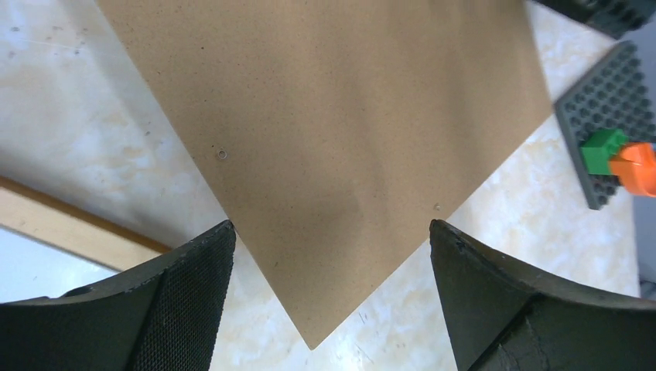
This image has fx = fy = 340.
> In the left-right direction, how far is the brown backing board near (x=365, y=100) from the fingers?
Right by 2.1 cm
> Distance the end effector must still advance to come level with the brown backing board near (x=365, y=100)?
About 10.6 cm
